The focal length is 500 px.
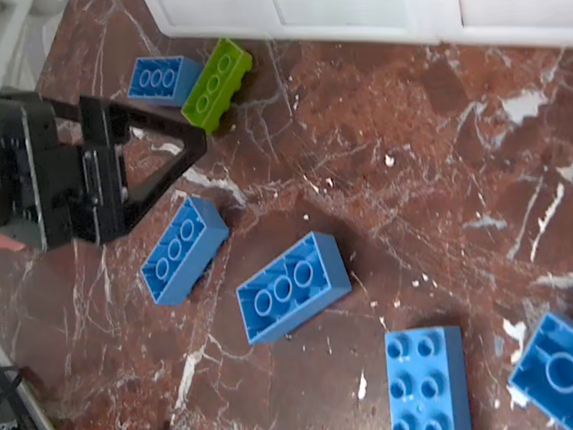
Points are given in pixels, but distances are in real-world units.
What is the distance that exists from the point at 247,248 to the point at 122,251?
5.65 inches

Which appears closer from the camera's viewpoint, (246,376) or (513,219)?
(513,219)

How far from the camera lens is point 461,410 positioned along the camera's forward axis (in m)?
0.221

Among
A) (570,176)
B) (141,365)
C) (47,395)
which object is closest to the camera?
(570,176)

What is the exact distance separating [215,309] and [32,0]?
0.198 m

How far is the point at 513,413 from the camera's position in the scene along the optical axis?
0.216 m

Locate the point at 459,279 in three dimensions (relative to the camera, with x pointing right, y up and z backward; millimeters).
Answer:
(86, -29, -241)

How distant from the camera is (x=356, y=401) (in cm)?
27.3

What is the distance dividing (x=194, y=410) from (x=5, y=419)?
23.4cm

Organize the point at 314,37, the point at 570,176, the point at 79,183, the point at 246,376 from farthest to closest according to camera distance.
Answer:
the point at 246,376, the point at 314,37, the point at 79,183, the point at 570,176

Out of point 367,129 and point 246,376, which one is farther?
point 246,376

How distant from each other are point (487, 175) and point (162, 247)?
0.230m

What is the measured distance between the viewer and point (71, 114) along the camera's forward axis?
10.75 inches

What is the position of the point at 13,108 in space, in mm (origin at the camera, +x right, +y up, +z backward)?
(-118, 46, -247)

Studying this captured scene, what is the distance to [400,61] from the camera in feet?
0.928

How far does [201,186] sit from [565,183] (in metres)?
0.257

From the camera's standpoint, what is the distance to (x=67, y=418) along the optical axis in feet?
1.499

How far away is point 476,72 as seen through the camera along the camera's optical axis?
0.249 meters

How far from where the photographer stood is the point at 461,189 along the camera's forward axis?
9.69 inches

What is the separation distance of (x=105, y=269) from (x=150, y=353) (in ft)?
0.304

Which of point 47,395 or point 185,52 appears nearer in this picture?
point 185,52

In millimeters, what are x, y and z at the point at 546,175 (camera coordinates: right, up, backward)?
(121, 17, -217)

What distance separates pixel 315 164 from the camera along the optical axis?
316 mm
